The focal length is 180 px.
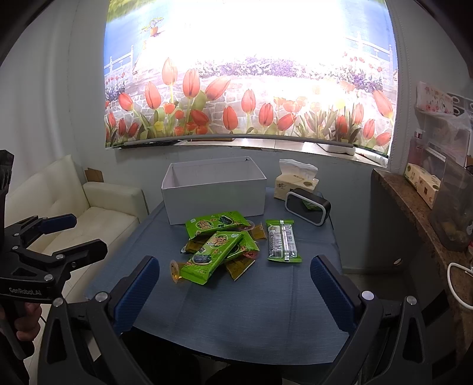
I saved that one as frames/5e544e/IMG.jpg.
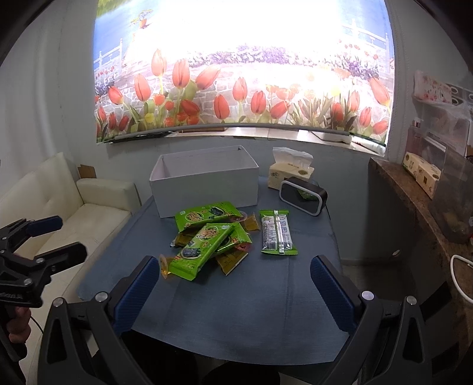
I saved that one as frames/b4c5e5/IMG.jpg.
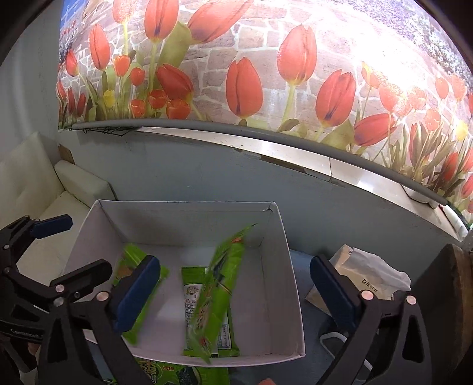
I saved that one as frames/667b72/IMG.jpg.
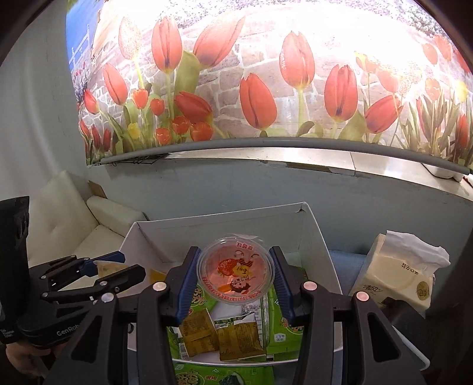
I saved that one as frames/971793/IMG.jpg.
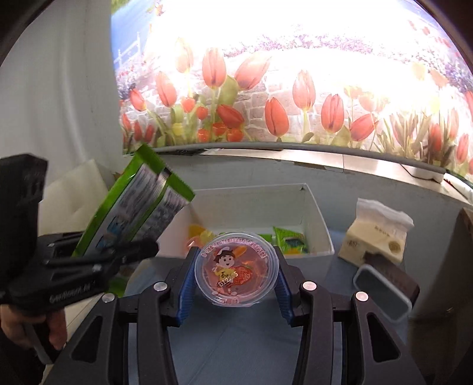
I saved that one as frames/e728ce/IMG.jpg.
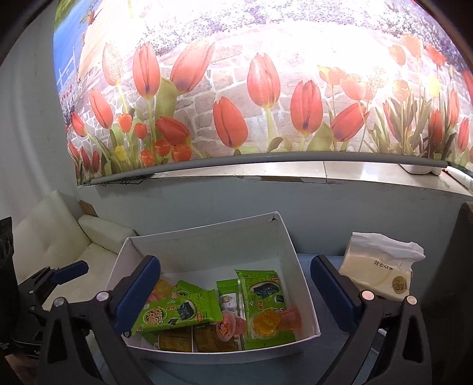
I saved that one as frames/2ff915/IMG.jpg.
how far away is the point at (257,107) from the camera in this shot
About 285 millimetres.
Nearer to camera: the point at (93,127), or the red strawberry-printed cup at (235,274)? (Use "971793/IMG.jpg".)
The red strawberry-printed cup at (235,274).
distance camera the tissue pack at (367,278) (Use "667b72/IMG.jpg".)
About 192 millimetres.
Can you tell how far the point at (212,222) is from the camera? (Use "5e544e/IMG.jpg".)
About 451 millimetres.
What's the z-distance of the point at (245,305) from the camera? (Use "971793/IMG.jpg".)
About 243 millimetres.
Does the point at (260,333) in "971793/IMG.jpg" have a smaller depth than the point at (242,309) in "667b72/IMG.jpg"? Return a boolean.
True
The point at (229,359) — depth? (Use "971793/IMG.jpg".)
About 182 millimetres.
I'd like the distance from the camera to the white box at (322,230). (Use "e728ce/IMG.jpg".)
About 266 millimetres.
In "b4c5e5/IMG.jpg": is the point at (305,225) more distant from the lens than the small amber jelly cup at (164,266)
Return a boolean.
True
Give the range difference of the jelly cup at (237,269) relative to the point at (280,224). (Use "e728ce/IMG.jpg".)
About -342 millimetres.
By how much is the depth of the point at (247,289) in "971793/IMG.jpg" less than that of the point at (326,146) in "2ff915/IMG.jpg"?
196 millimetres.
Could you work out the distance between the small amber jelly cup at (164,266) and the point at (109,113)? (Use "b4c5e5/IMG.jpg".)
About 843 millimetres.
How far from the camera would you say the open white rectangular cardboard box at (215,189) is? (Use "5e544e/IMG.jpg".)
About 477 millimetres.
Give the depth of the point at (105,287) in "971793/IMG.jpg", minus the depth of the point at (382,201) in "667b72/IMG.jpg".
-168 millimetres.
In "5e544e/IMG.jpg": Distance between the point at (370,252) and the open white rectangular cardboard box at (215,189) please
About 994 millimetres.
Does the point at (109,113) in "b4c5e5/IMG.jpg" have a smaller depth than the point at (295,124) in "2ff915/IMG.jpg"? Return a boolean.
False
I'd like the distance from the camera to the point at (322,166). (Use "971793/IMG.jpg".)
About 315 millimetres.
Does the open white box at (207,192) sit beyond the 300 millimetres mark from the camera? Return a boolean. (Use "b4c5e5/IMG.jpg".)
True
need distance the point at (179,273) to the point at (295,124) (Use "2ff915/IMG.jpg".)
About 373 millimetres.
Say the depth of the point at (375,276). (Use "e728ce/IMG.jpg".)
About 216 millimetres.
